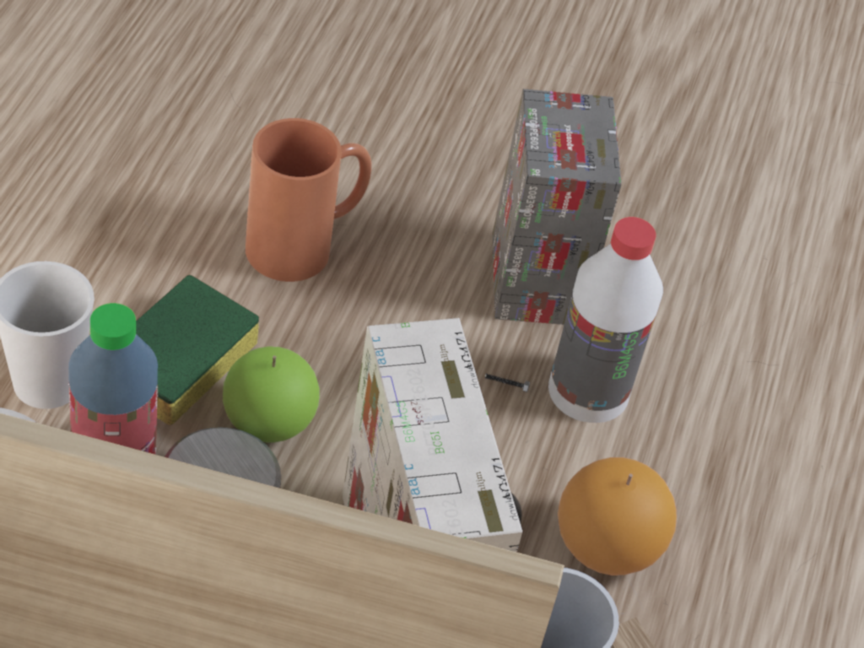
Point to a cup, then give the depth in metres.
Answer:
[43,310], 1.378 metres

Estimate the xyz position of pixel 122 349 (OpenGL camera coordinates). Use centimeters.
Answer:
(-20.5, -1.7, -124.7)

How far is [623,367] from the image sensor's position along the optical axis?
4.563 ft

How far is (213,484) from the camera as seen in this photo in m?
0.908

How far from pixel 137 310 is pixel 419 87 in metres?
0.360

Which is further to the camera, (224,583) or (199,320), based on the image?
(199,320)

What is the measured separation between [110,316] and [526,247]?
13.58 inches

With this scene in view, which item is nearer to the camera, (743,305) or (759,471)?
(759,471)

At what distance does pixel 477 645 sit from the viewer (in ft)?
3.104

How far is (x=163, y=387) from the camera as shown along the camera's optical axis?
4.490 ft

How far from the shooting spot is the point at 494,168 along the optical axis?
5.275ft

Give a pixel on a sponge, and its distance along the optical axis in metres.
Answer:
(194,342), 1.400 metres

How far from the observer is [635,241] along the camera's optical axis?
131.9 centimetres

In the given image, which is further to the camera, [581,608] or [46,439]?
[581,608]

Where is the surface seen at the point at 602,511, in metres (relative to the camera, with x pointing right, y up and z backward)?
(0.117, -0.129, -1.296)

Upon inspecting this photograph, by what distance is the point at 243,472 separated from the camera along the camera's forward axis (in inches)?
52.09

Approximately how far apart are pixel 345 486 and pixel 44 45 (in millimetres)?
539

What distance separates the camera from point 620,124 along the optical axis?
1664 mm

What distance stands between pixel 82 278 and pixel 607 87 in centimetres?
56.7
